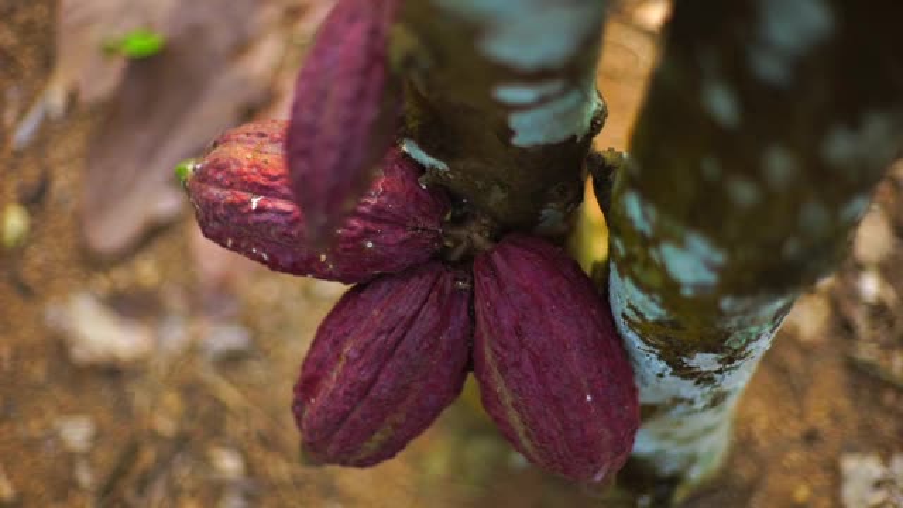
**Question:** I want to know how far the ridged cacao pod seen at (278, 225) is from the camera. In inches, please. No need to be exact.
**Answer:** 35 inches.

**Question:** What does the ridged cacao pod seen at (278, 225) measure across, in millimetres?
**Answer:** 89 millimetres.

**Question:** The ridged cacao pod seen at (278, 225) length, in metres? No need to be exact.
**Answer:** 0.15 metres.

